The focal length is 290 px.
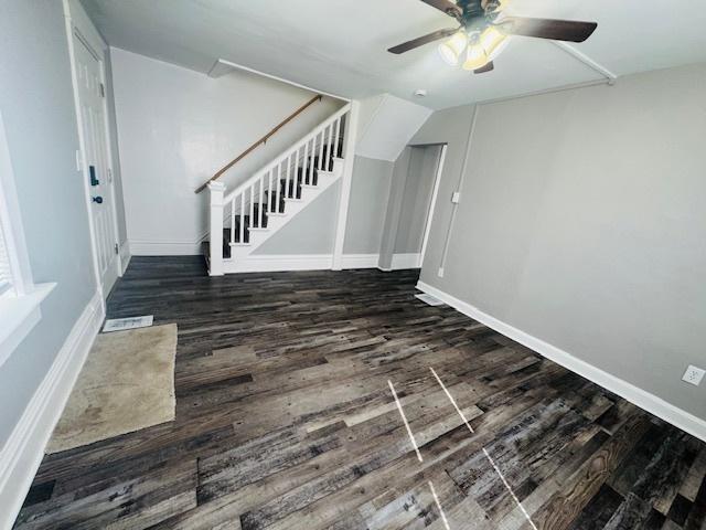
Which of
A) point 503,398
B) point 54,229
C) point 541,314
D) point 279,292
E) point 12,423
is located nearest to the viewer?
point 12,423

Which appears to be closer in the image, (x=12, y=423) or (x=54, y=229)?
(x=12, y=423)

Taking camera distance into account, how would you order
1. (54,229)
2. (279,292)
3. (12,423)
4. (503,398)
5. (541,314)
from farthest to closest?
1. (279,292)
2. (541,314)
3. (503,398)
4. (54,229)
5. (12,423)

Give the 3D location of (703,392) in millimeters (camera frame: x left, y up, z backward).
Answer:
(-2277, -828, -1869)

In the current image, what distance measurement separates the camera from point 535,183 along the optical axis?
2705 millimetres

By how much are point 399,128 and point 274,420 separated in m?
3.62

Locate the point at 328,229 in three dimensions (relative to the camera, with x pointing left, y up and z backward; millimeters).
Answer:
(367, 530, -4246)

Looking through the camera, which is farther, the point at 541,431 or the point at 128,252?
the point at 128,252

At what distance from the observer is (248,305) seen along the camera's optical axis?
2887 millimetres

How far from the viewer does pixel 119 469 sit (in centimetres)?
126

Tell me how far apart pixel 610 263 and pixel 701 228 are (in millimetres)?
509

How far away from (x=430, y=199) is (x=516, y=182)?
1.86 metres

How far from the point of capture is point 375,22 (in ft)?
6.23

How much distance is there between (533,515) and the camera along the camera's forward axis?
128cm

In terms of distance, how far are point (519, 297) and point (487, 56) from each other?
213 centimetres

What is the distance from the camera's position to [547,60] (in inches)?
81.4

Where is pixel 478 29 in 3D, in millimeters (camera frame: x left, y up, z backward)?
(-643, 1210, -1477)

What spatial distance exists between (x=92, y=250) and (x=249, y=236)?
163cm

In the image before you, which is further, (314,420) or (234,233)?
(234,233)

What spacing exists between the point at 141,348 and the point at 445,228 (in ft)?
10.7

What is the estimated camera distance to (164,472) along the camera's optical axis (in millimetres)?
1273

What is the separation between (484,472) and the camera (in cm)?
145

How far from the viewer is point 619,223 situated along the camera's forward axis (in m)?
2.20
